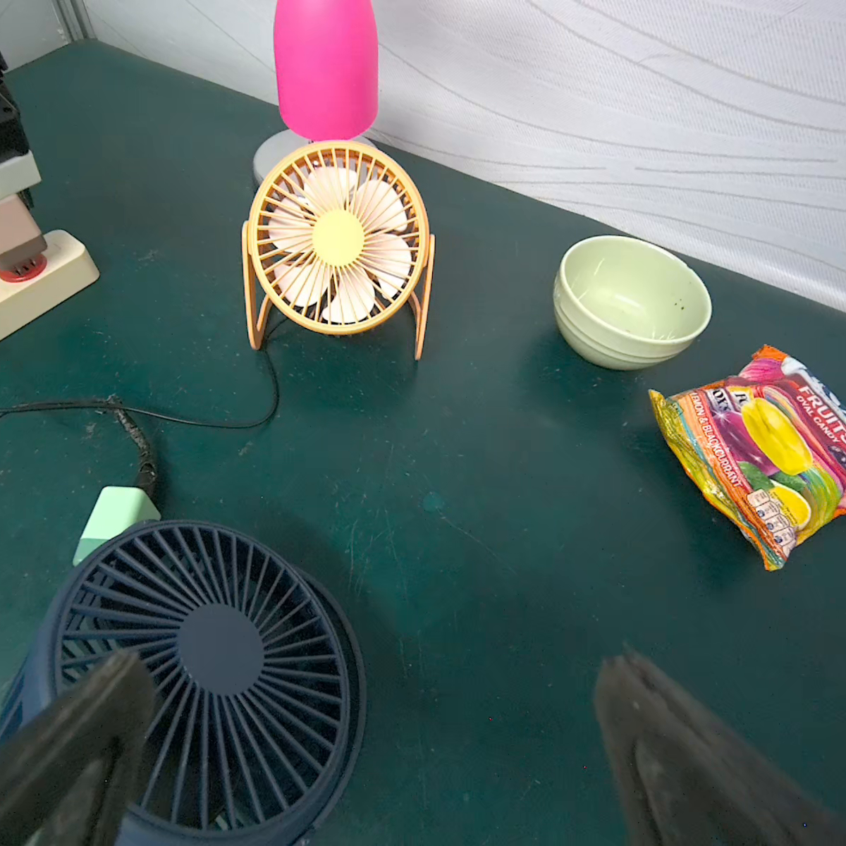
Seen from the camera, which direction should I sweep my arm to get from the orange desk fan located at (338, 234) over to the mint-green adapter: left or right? Left.
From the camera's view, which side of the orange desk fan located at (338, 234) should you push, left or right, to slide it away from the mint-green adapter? Left.
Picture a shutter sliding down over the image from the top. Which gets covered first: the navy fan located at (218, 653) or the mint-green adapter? The mint-green adapter.
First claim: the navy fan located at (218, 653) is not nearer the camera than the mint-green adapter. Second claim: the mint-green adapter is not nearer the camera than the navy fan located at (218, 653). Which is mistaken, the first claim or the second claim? The first claim.
